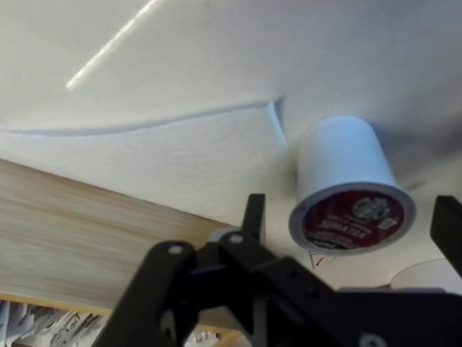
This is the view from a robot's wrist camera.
the coffee pod depth estimate - 134 millimeters
the coffee pod aperture needed - 44 millimeters
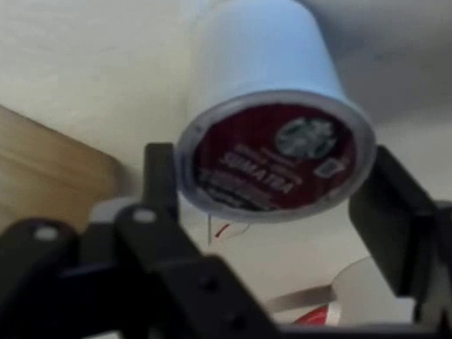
the coffee pod depth estimate - 140 millimeters
